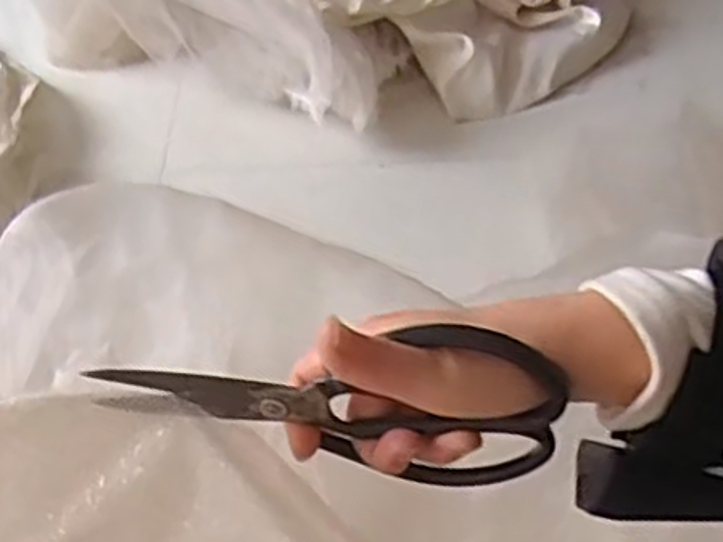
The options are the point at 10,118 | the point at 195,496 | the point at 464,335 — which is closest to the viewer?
the point at 464,335

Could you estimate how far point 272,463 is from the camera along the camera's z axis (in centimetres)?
40.9

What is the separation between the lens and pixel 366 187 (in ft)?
4.677

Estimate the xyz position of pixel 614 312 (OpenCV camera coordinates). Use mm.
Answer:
(95, 16, 383)

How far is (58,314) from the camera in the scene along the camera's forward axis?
28.62 inches

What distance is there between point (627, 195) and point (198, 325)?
62.2cm

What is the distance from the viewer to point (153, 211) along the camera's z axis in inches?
27.82

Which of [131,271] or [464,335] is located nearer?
[464,335]

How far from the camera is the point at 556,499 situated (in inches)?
22.12

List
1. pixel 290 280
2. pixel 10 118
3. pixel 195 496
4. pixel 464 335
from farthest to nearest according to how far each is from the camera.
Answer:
pixel 10 118, pixel 290 280, pixel 195 496, pixel 464 335

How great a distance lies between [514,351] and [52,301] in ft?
1.518

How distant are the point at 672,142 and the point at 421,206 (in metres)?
0.383

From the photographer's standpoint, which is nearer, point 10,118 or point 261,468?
point 261,468

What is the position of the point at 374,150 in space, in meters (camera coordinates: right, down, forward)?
(0.017, -0.173, 1.431)

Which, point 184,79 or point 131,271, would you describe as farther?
point 184,79

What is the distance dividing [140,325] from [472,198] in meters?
0.788

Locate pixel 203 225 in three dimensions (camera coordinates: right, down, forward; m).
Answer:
(-0.113, -0.032, 0.703)

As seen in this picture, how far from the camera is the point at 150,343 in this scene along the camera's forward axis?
0.683 m

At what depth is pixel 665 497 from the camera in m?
0.414

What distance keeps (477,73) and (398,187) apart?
8.41 inches

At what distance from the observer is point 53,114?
1.478 meters

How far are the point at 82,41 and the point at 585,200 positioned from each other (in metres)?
0.885

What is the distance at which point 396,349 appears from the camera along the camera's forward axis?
0.369 metres
